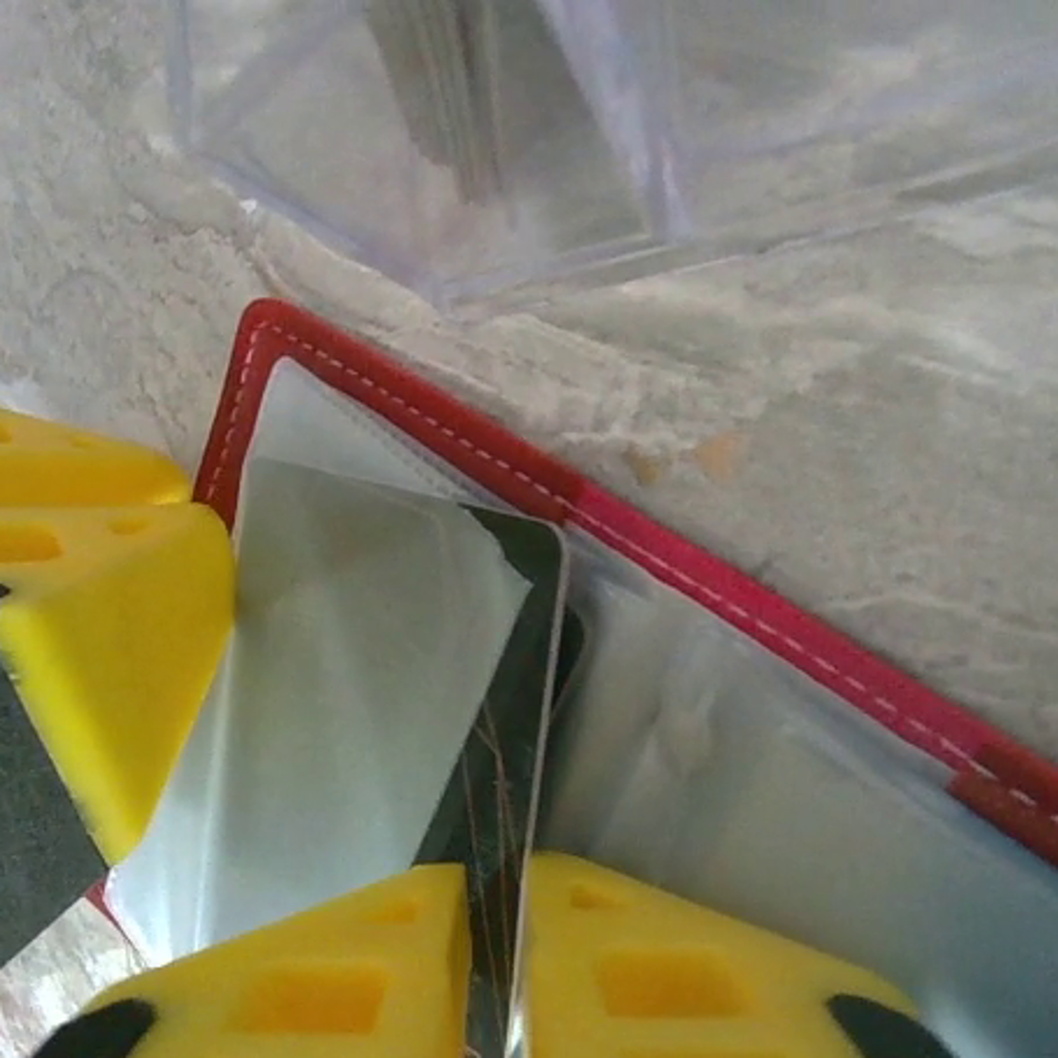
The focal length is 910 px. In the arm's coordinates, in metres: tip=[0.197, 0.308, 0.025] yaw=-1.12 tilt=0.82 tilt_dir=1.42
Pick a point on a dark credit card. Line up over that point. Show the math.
Dark credit card: at (512, 675)
Going straight down, the gripper lands at: (489, 902)
Offset right in the image ~ 0.003 m
Offset up in the image ~ 0.024 m
Image right, in the arm's axes = (cos(yaw), sin(yaw)) = (cos(-1.12), sin(-1.12)) = (0.436, -0.900)
Image up, in the arm's axes = (-sin(yaw), cos(yaw)) = (0.900, 0.436)
Move = offset right * image right + offset up * image up = 0.003 * (0.436, -0.900) + 0.024 * (0.900, 0.436) = (0.023, 0.008) m
Goal = tip + move = (0.197, 0.308) + (0.023, 0.008) = (0.220, 0.316) m
Length of the move = sqrt(0.023**2 + 0.008**2) = 0.024 m
Lined up before the move (within 0.02 m)? 0.024 >= 0.02, so no
